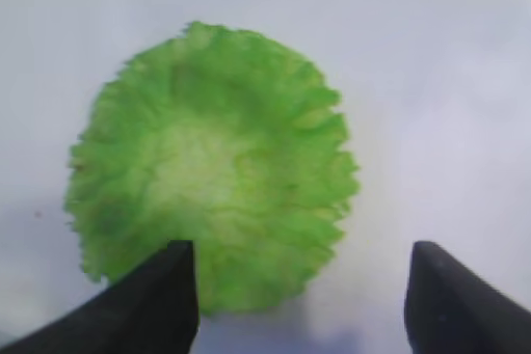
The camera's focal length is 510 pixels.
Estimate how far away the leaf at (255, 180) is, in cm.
20.6
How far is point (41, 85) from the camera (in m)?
0.231
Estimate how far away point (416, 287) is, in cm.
11.2
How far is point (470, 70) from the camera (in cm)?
20.8
